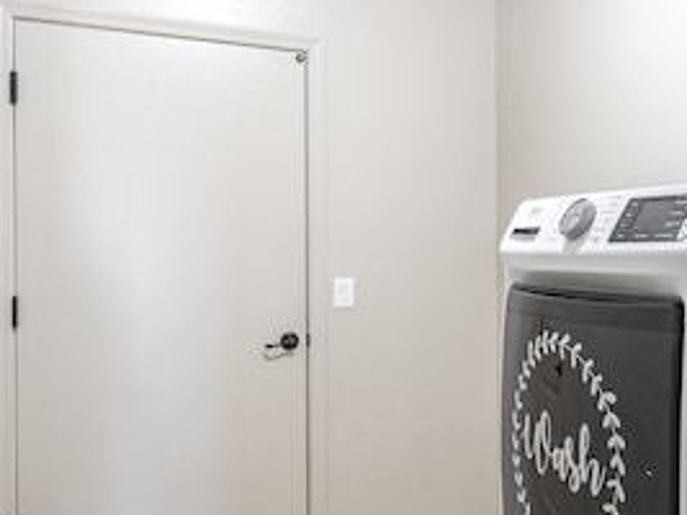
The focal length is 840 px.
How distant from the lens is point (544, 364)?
126 centimetres

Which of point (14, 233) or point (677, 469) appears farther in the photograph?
point (14, 233)

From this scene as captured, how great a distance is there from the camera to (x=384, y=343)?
3647 millimetres

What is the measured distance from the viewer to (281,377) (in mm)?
3499

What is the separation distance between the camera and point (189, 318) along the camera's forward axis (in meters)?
3.39

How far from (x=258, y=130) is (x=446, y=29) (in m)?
0.96

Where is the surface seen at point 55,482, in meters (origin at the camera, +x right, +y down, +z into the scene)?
(-1.00, 0.82, 3.24)

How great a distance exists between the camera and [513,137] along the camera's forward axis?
12.1ft

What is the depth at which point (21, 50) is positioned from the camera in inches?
129

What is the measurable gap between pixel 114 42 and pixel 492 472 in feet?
7.51

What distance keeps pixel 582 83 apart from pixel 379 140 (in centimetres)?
92

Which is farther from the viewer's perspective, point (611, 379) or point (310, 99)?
point (310, 99)

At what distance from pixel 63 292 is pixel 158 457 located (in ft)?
2.25

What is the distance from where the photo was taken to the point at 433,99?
3.77 metres

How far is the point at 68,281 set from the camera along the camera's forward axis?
10.8 feet

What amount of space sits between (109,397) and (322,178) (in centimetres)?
116

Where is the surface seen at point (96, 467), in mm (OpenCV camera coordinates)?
(-873, 779, 3284)

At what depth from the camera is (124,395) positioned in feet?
10.9

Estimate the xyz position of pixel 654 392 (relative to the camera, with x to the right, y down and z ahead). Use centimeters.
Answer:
(39, 17, 101)

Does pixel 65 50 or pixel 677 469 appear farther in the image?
pixel 65 50

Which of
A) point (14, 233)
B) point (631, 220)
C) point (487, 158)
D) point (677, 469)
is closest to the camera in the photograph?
point (677, 469)

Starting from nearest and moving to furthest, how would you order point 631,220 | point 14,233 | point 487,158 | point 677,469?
point 677,469 → point 631,220 → point 14,233 → point 487,158

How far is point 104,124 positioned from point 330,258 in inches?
36.9
